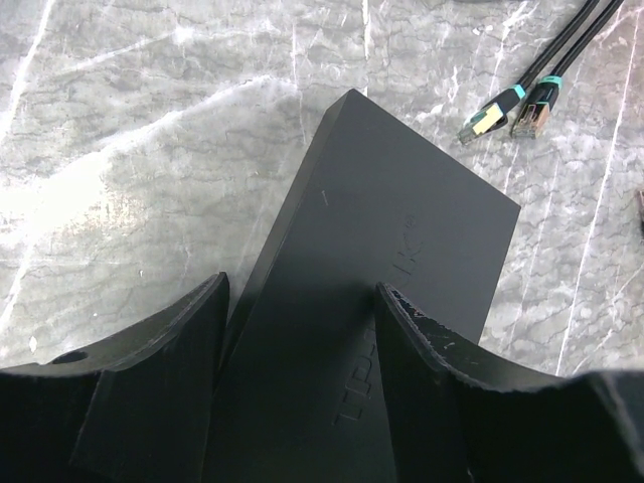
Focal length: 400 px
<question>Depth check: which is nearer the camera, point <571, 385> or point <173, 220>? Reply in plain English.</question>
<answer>Point <571, 385> is closer to the camera.</answer>
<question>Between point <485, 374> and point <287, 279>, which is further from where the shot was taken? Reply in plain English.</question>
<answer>Point <287, 279> is further.</answer>
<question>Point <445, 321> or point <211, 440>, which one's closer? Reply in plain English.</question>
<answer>The nearer one is point <211, 440>.</answer>
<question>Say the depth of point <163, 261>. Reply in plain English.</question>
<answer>It's about 14.7 centimetres away.</answer>
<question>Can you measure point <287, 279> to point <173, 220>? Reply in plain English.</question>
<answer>Around 5.0 centimetres.</answer>
